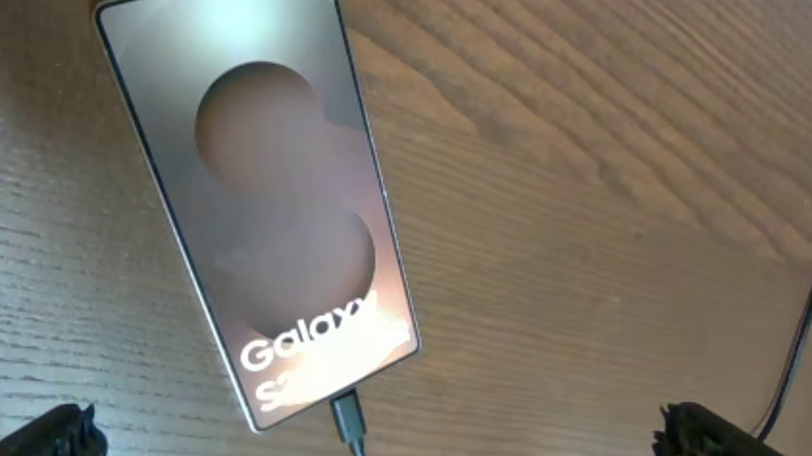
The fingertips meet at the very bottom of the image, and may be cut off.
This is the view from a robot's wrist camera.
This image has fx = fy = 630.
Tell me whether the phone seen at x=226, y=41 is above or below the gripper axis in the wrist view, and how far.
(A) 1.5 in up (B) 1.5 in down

A

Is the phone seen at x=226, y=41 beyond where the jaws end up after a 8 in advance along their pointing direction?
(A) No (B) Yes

A

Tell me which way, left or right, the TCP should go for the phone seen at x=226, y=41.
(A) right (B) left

B

